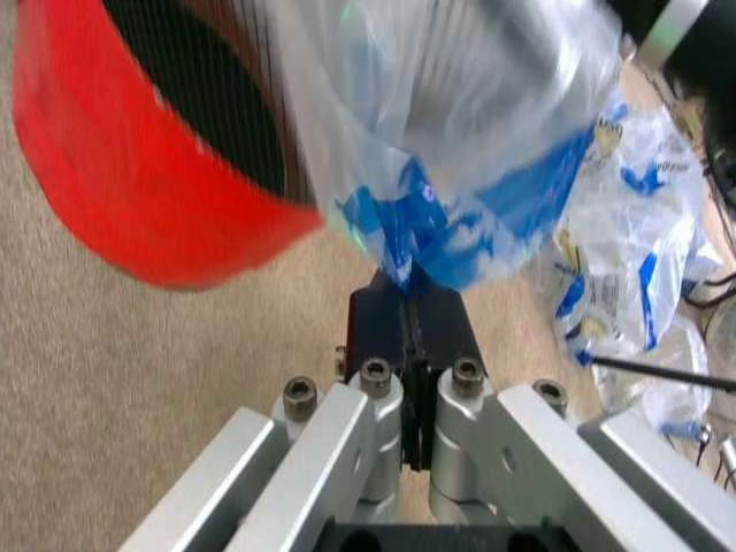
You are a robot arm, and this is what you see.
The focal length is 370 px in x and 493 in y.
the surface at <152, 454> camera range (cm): 38.1
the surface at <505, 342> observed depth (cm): 79.9
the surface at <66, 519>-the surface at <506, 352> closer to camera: surface at <66, 519>
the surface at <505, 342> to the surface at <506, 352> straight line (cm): 1.7
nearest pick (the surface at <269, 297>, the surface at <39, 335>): surface at <39, 335>
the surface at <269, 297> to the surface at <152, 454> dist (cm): 19.7
